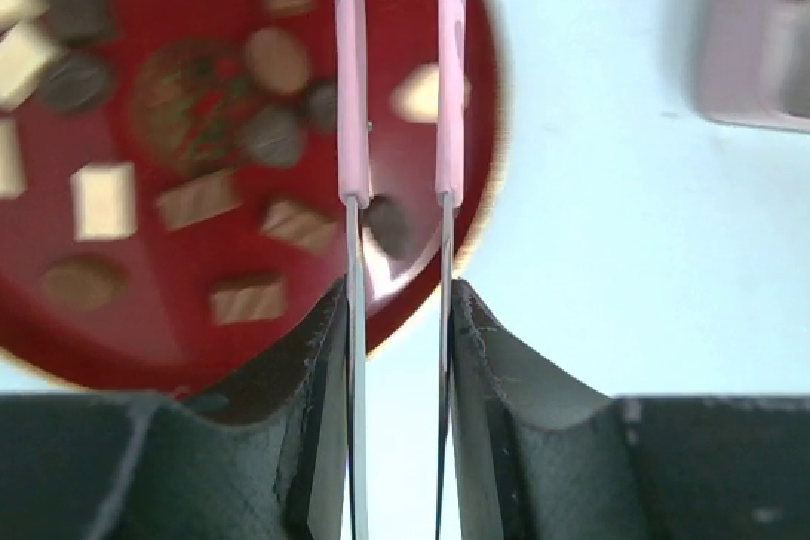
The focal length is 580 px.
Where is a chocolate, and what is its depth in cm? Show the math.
Pixel: (109, 198)
Opposite edges: (102, 164), (106, 238)
Apparent size = sqrt((106 - 102)^2 + (238 - 164)^2) = 74 px
True size ≈ 3.6 cm
Distance = focal length * true size / apparent size = 580 * 3.6 / 74 = 28.2 cm
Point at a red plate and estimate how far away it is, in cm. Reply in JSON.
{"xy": [18, 261], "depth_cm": 29.1}
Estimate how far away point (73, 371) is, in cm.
28.9
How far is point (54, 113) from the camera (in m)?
0.28
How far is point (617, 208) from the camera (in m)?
0.34
